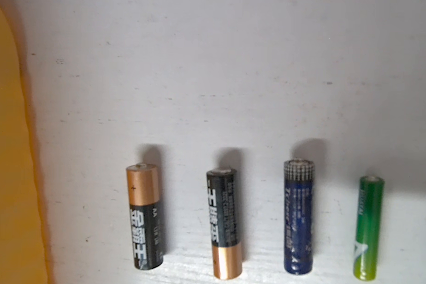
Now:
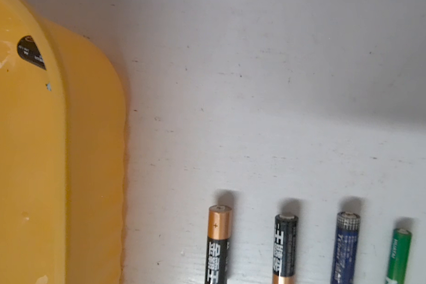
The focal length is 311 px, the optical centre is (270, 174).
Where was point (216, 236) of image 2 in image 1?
[138, 201]
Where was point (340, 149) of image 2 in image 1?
[282, 75]
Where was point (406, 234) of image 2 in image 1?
[376, 183]
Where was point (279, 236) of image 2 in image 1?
[211, 196]
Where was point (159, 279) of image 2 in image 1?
[91, 258]
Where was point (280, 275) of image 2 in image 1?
[219, 245]
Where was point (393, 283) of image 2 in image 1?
[364, 248]
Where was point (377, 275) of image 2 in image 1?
[345, 239]
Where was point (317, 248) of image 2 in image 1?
[267, 209]
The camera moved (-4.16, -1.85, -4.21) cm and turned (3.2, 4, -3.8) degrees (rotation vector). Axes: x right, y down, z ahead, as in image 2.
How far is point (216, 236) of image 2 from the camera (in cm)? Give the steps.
Match in image 1: (138, 201)
Lens distortion: small
Without the rotation = (138, 201) rotated by (-3.2, -4, 3.8) degrees = (109, 210)
Parallax in x = 109 - 216 = -107 px
Pixels from centre = 109 - 270 = -161 px
Depth = (focal length × move right - pixels from centre × move ahead) / parallax = (311 × (-4.16) - (-161) × (-4.21)) / (-107) = (-1293.76 - 677.81) / (-107) = -1971.57 / (-107) = 18.4 cm
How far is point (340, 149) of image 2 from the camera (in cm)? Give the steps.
Match in image 1: (282, 75)
Lens distortion: small, but non-square pixels can throw off triangulation
Estimated depth ≈ 17.8 cm
